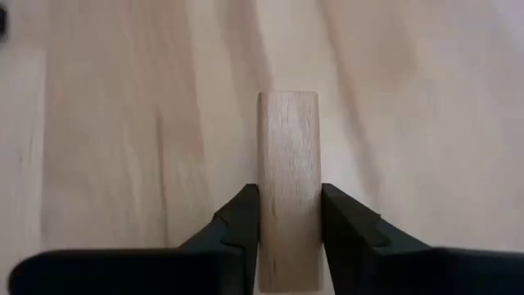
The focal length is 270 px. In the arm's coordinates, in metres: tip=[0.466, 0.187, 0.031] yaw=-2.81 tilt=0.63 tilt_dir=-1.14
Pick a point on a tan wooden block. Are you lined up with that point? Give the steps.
Tan wooden block: at (288, 188)
Where the gripper would land if lowered vertically: (289, 193)
Gap right in the image ≈ -0.001 m
Gap up in the image ≈ 0.000 m
Image right, in the arm's axes = (cos(yaw), sin(yaw)) = (cos(-2.81), sin(-2.81)) = (-0.946, -0.326)
Image up, in the arm's axes = (-sin(yaw), cos(yaw)) = (0.326, -0.946)
Move = gap right * image right + gap up * image up = -0.001 * (-0.946, -0.326) + 0.000 * (0.326, -0.946) = (0.001, 0.000) m
Goal = tip + move = (0.466, 0.187) + (0.001, 0.000) = (0.467, 0.187) m
Distance to move = sqrt(0.001^2 + 0.000^2) = 0.001 m
Lined up (within 0.02 m)? 0.001 < 0.02, so yes
